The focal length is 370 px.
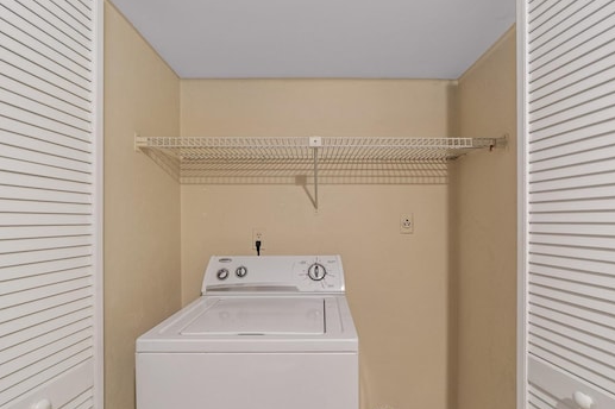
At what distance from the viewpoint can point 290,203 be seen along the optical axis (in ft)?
7.73

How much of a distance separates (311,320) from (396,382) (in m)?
1.18

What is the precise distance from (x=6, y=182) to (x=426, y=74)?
214cm

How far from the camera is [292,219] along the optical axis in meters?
2.35

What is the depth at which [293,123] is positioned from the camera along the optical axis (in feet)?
7.80

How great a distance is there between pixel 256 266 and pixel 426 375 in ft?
4.31

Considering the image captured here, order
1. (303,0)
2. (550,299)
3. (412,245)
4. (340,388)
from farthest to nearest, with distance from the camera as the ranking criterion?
(412,245) → (303,0) → (340,388) → (550,299)

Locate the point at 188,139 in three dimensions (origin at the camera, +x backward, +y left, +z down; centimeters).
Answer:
(-189, 60, -32)

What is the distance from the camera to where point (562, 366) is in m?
0.93

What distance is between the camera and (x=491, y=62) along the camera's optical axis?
1.89 meters

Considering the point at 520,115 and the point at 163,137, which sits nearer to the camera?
the point at 520,115

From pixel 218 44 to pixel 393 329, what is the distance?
196 cm

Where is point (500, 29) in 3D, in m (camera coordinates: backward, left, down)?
(-1.75, -0.93, -0.84)

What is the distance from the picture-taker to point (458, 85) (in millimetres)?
2340

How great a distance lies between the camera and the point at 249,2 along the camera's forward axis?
1.57m

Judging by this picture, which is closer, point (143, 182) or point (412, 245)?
point (143, 182)

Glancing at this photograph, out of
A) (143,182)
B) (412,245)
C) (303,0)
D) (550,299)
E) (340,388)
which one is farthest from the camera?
(412,245)

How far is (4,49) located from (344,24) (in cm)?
129

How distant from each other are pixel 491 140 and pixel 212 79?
1.72 m

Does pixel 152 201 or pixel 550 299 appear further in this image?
pixel 152 201

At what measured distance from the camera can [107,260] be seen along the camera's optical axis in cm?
148

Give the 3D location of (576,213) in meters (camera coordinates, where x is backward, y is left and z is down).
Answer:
(-0.90, -0.68, 0.02)

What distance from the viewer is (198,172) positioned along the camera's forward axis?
2376 millimetres
